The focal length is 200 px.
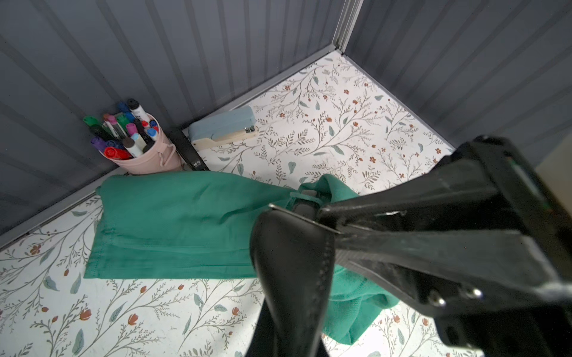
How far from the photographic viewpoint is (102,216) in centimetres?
37.3

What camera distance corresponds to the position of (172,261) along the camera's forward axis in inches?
14.28

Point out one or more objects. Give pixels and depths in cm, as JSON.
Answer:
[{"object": "belt", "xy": [291, 272], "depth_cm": 6.7}]

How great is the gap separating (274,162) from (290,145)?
0.062 meters

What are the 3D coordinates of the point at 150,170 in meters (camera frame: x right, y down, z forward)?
(-0.238, -0.014, 0.353)

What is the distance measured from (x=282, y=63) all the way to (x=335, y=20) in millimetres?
215

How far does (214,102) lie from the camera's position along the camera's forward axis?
507 millimetres

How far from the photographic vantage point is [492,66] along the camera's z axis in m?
0.459

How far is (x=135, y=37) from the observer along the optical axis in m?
0.307

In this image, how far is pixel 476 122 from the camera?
53.8cm

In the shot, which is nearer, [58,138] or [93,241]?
[58,138]

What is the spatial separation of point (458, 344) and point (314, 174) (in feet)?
1.246

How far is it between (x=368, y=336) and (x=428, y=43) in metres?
0.659

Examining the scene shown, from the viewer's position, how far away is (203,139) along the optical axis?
1.428ft

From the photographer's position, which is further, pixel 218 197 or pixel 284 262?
pixel 218 197

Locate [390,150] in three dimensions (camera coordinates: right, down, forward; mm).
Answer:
(274, -69, 527)

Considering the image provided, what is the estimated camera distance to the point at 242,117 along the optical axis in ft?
1.426

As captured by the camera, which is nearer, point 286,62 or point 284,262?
point 284,262
